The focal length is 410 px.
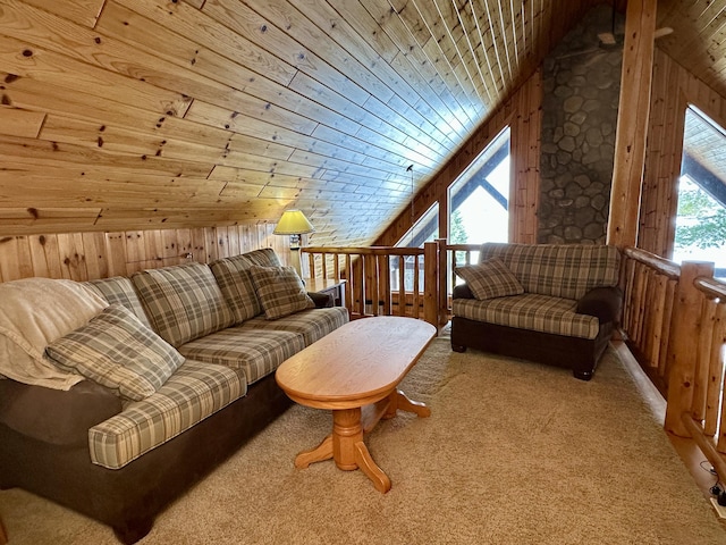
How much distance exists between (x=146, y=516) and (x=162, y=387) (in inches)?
19.1

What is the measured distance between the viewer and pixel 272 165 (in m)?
3.08

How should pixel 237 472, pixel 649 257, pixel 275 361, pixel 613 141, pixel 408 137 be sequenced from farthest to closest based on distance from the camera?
pixel 613 141 > pixel 408 137 > pixel 649 257 > pixel 275 361 > pixel 237 472

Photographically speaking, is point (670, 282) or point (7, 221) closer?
point (7, 221)

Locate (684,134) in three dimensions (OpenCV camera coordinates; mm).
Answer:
(3725, -1596, 4793)

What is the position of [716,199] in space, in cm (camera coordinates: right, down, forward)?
(409, -85, 479)

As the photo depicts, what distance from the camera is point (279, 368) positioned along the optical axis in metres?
1.92

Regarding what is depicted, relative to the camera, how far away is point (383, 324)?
8.55ft

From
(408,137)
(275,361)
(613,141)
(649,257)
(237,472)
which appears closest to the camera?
(237,472)

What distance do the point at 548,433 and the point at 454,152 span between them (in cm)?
411

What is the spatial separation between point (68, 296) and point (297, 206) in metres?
2.31

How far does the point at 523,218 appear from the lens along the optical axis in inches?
215

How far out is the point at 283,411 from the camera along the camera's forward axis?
7.94ft

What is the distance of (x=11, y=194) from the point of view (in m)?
1.94

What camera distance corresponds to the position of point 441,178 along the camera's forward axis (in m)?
5.79

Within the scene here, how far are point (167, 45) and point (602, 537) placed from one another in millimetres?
2516

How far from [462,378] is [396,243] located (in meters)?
3.63

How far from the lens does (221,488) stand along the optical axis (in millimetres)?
1812

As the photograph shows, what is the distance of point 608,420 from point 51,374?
2661 mm

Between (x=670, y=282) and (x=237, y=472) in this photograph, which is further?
(x=670, y=282)

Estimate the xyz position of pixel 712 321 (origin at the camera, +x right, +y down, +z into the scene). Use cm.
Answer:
(157, 22, 186)

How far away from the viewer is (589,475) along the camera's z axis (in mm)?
1821

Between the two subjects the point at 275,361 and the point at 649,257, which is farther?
the point at 649,257
